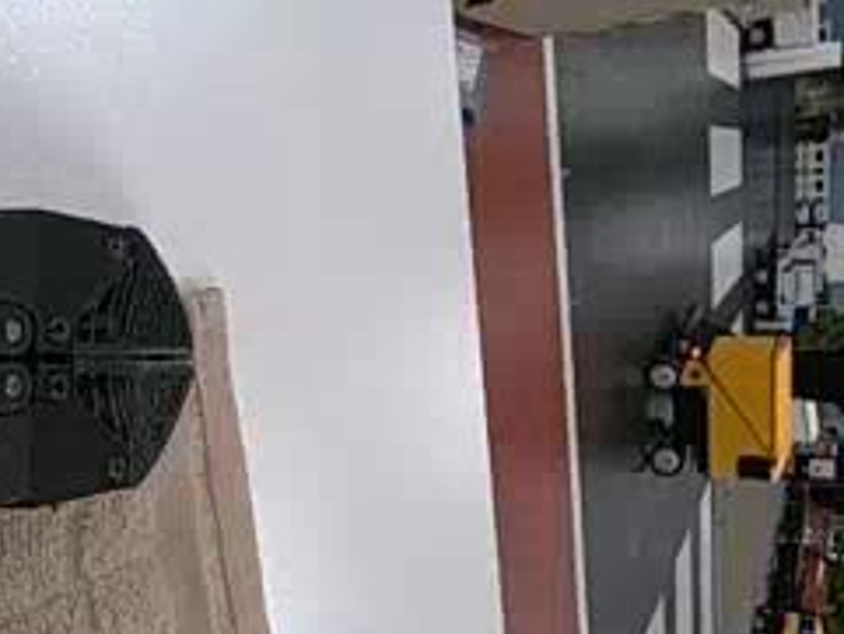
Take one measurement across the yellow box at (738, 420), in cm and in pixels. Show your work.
Actual size ≈ 73.8 cm
Opposite edges: (738, 338), (738, 474)
Apparent size = 474 - 338 = 136 px
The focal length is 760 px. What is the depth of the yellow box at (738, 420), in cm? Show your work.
Depth = focal length × actual size / apparent size = 760 × 73.8 / 136 = 412.4 cm
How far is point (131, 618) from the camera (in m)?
0.205
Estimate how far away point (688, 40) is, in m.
5.220
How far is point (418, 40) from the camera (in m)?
0.338
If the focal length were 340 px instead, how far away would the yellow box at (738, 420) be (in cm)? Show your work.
Depth = focal length × actual size / apparent size = 340 × 73.8 / 136 = 184.5 cm
